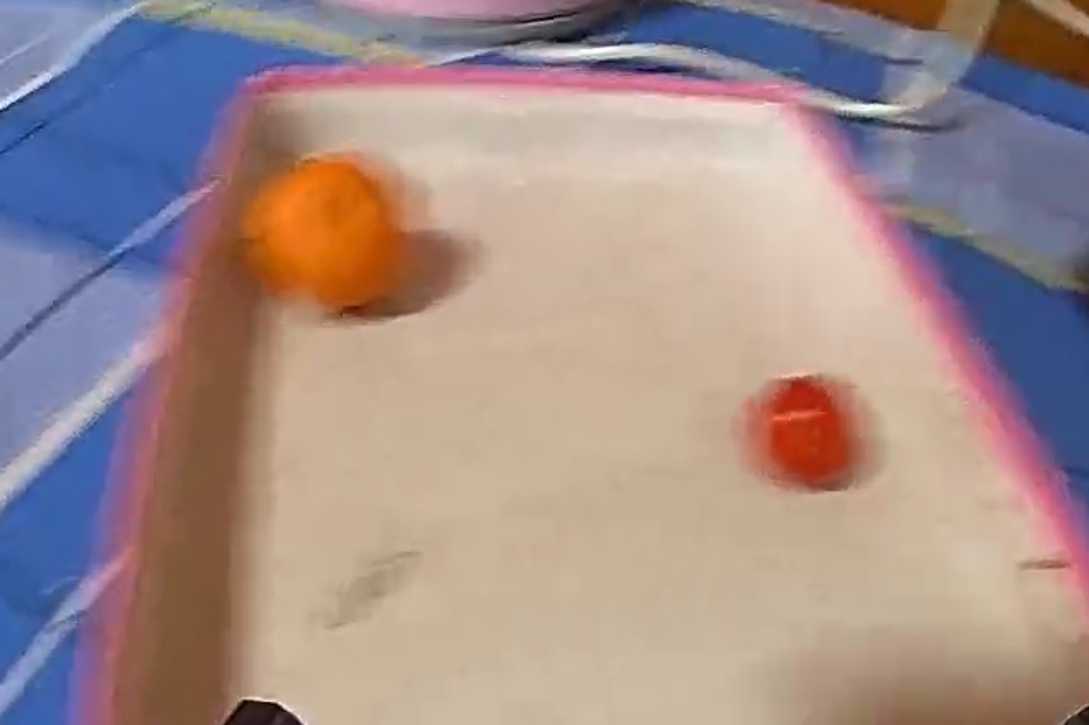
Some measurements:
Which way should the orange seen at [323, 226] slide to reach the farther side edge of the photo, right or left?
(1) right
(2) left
1
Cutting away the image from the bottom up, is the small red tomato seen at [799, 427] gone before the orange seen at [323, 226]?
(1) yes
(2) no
1
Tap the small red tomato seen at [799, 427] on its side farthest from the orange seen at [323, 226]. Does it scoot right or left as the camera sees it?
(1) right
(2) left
2
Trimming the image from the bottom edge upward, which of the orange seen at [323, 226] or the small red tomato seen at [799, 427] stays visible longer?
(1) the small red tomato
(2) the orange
2
